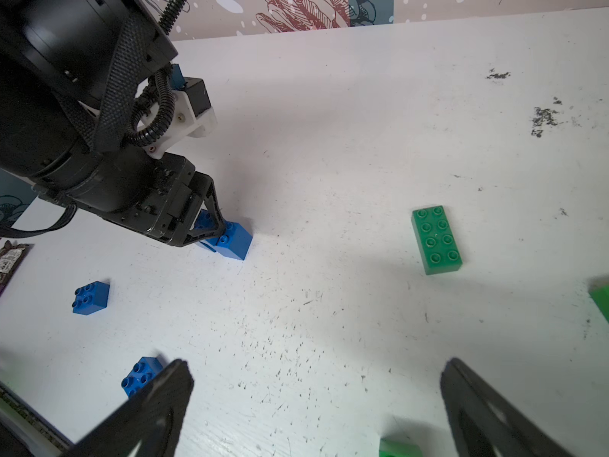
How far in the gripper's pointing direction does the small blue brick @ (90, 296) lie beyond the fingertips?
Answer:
0.197 meters
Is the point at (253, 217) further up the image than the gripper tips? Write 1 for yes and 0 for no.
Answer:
1
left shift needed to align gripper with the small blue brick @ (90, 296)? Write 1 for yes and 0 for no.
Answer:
1
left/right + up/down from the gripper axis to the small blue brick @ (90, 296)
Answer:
left 0.298 meters and down 0.139 meters
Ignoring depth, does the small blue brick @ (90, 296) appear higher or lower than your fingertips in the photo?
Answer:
higher
